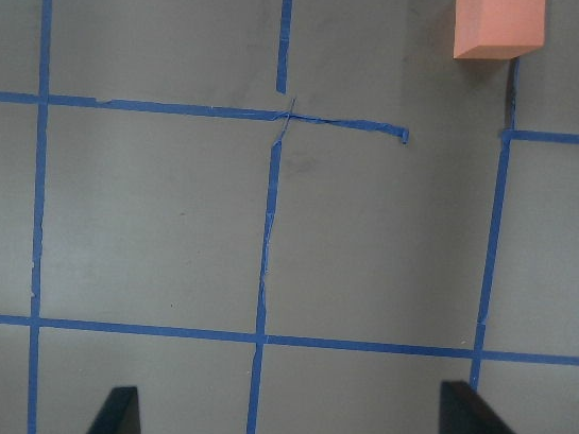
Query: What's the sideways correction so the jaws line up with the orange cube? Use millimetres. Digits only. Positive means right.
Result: 211
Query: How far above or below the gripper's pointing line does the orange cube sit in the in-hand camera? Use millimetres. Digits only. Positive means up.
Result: 215
